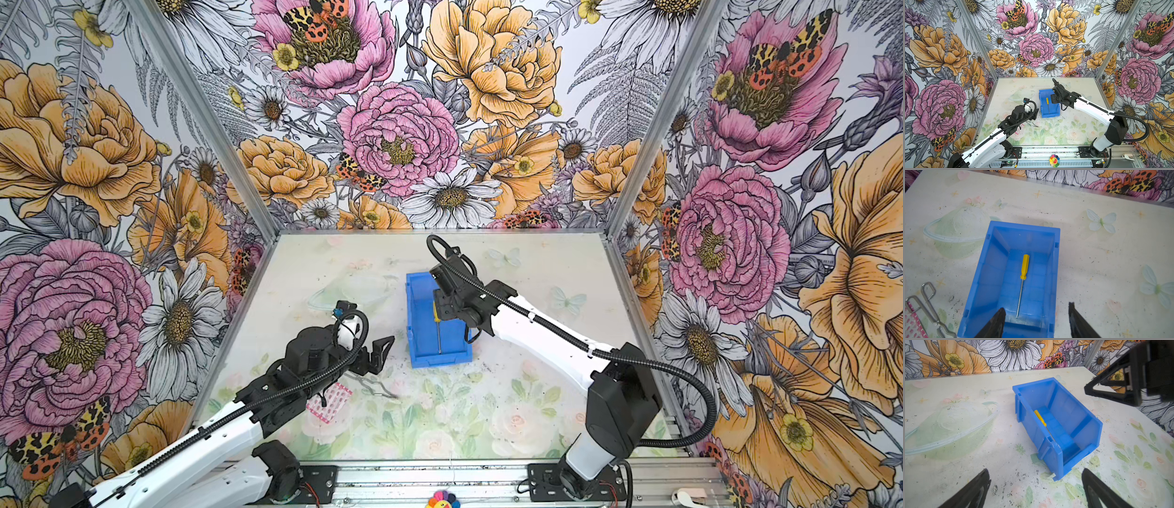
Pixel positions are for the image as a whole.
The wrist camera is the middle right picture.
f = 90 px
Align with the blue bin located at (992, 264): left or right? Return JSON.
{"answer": "left"}
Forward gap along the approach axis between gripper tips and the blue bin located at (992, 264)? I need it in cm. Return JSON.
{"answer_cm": 12.3}
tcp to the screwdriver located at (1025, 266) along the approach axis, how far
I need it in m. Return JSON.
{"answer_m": 0.171}
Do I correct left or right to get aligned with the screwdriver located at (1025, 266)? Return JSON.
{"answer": "left"}
